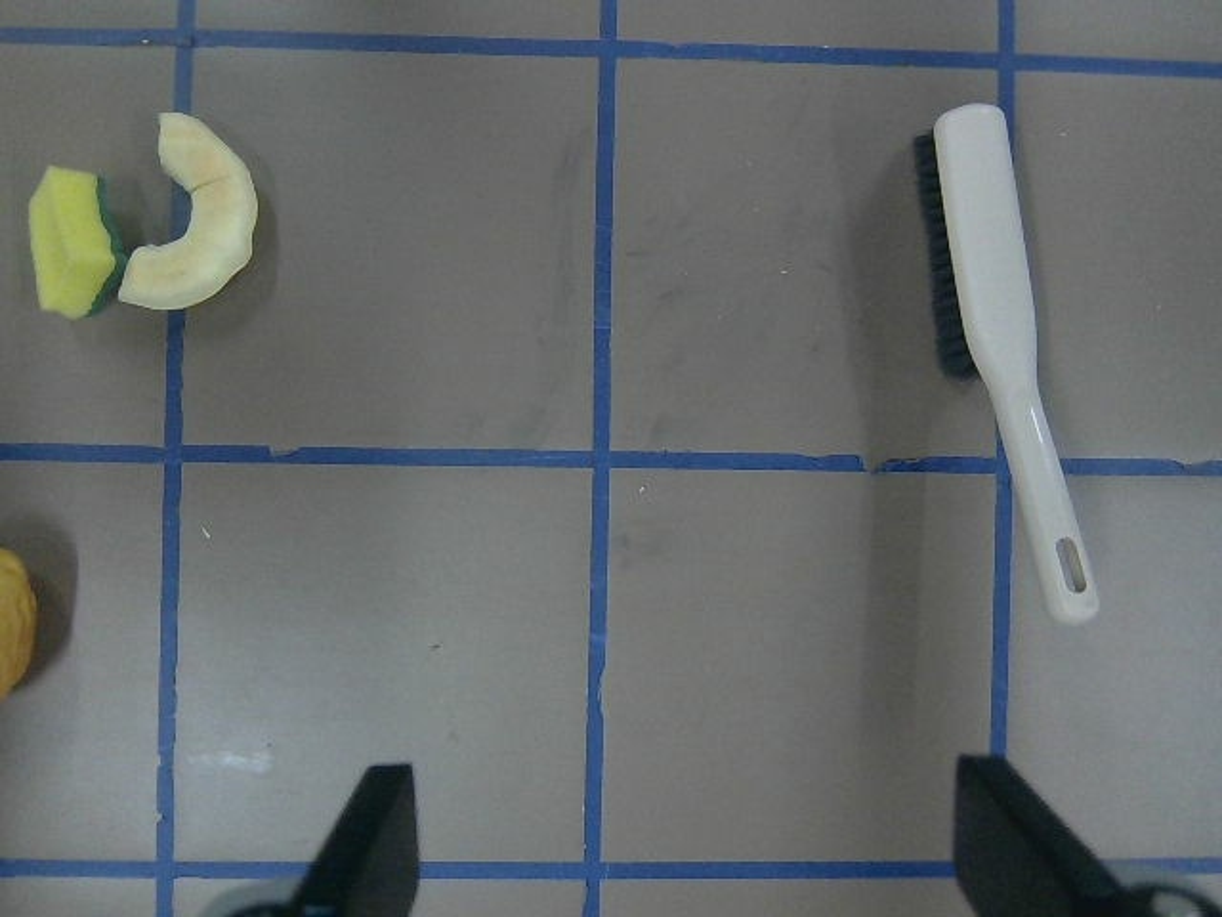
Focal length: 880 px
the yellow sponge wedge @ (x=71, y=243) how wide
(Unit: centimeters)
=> 4.7 cm.
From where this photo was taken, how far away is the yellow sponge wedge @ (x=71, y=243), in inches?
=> 18.4 in.
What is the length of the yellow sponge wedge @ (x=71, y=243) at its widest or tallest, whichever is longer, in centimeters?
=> 7.9 cm.
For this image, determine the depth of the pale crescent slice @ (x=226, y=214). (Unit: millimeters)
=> 481 mm.
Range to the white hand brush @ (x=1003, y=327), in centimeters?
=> 46.3 cm.
